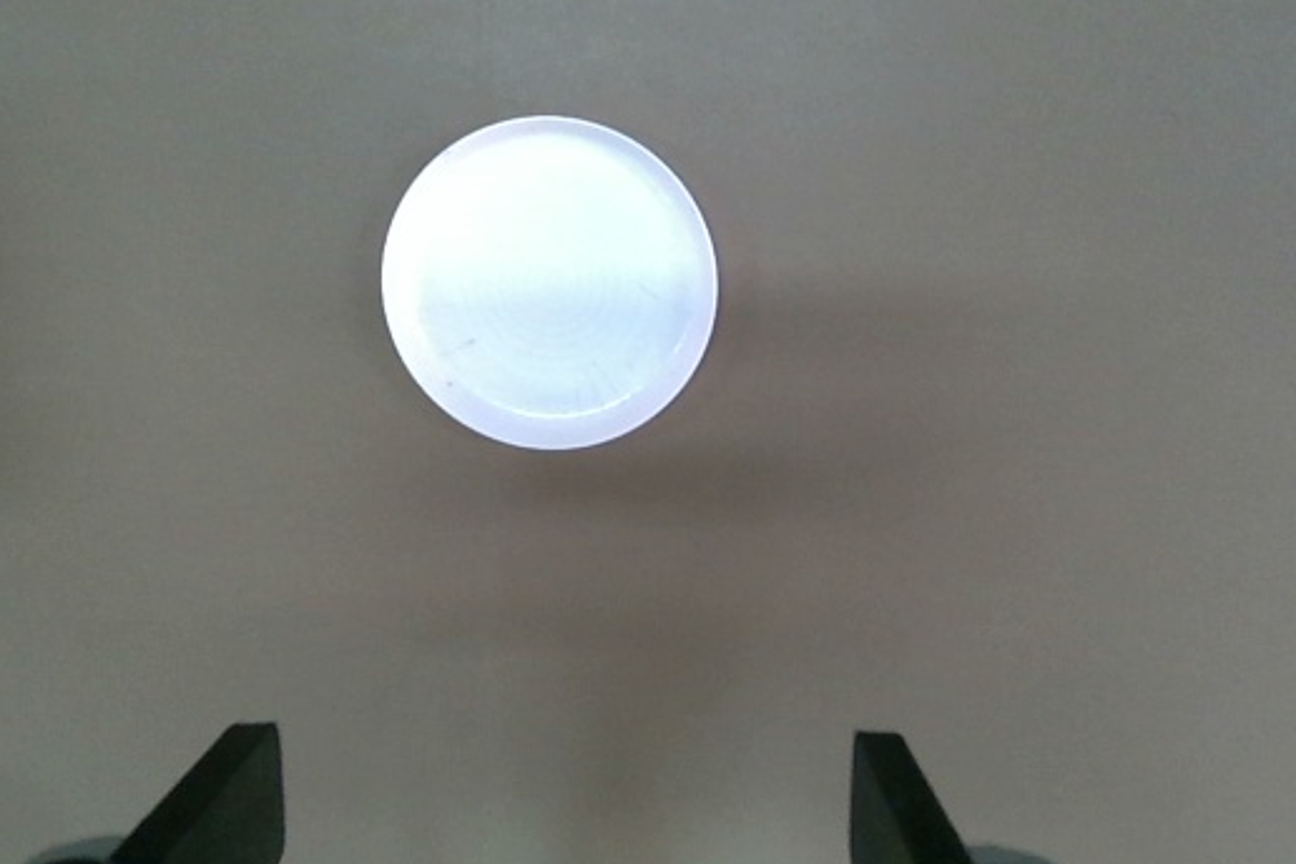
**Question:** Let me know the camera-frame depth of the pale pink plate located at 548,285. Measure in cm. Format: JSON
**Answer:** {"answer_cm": 55.2}

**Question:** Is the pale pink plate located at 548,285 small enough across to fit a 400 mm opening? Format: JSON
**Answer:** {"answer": true}

